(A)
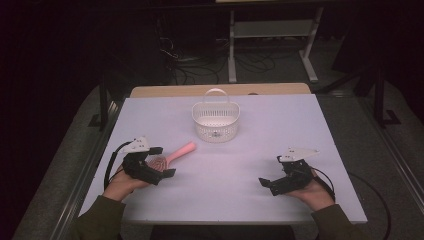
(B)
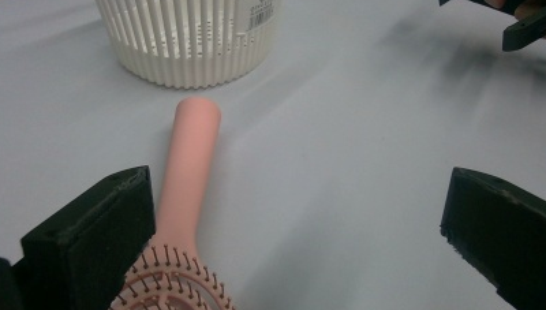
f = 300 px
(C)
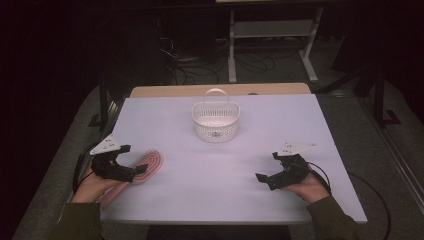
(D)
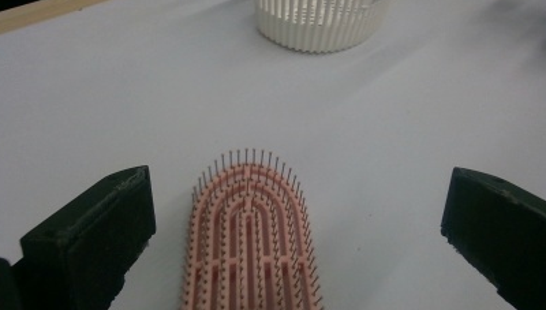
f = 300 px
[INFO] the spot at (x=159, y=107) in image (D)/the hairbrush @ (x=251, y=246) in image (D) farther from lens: The spot at (x=159, y=107) in image (D).
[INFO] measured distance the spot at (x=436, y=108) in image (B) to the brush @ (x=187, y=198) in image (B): 9.5 inches.
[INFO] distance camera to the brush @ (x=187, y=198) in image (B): 6.3 inches.
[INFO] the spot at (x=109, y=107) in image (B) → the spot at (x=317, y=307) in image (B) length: 7.7 inches.
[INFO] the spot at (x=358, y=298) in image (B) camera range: 6.4 inches.
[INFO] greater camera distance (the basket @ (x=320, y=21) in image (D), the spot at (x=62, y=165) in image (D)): The basket @ (x=320, y=21) in image (D).
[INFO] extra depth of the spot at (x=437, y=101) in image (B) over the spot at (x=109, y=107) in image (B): 2.6 inches.
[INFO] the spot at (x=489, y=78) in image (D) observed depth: 11.3 inches.
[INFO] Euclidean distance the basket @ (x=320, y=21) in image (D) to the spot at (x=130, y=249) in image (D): 9.8 inches.
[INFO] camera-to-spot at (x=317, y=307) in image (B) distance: 6.1 inches.
